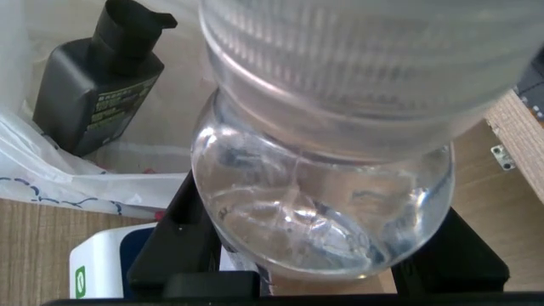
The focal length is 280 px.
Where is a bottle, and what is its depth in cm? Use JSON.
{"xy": [104, 68], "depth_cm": 16.3}
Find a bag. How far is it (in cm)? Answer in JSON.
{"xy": [123, 181], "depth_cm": 17.4}
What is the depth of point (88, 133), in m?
0.193
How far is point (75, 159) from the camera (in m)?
0.167
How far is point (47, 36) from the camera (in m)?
0.242
